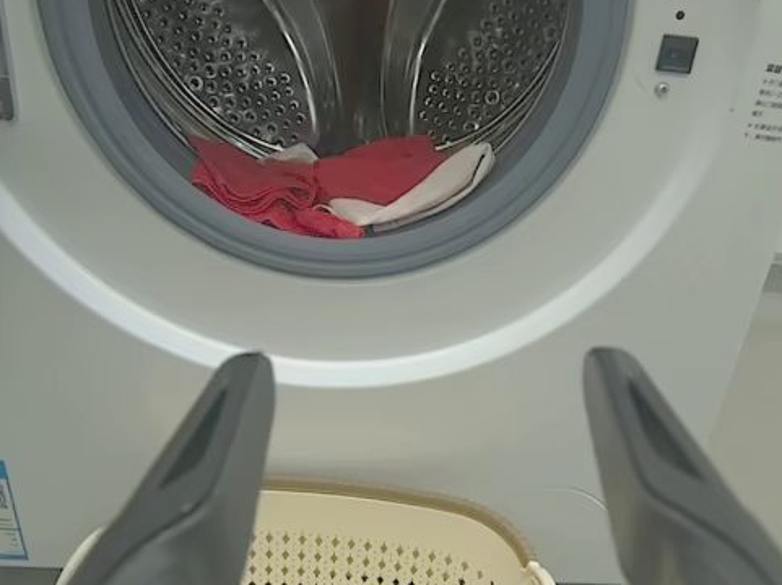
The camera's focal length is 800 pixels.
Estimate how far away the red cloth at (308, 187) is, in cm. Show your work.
True span ≈ 13.5 cm
Edge pixels: (199, 189), (412, 187)
Span in the image = √((412 - 199)² + (189 - 187)²) = 213 px
Distance = focal length × true span / span in the image = 800 × 13.5 / 213 = 50.7 cm
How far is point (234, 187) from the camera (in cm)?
50.5
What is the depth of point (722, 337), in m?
0.531
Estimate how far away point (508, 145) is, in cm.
49.2
